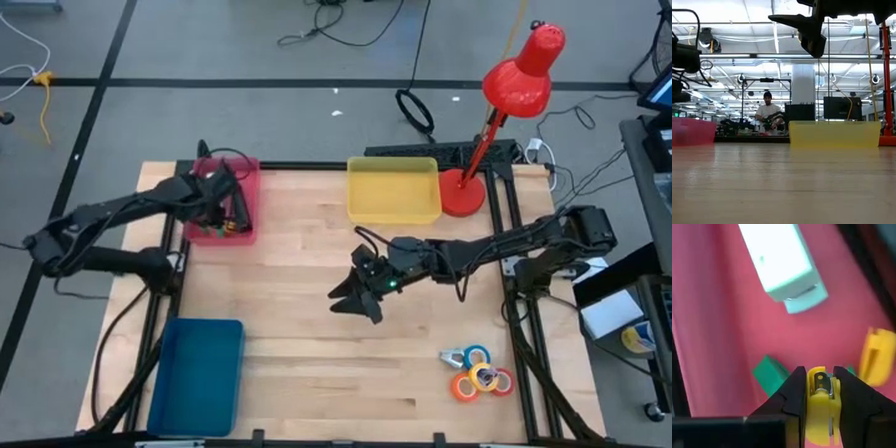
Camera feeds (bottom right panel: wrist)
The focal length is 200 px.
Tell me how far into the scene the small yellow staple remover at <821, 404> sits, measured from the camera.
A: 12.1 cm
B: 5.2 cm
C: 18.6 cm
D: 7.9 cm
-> D
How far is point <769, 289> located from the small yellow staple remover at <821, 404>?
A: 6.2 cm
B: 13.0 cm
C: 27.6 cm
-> A
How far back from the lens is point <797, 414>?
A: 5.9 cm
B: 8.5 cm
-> A
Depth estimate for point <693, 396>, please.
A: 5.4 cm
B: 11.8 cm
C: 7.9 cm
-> B
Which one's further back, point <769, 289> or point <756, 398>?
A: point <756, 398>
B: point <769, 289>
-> A
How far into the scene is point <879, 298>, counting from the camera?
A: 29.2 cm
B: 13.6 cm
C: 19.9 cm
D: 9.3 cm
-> B
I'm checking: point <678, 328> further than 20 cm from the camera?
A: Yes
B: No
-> B
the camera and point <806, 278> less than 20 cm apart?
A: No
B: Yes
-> B
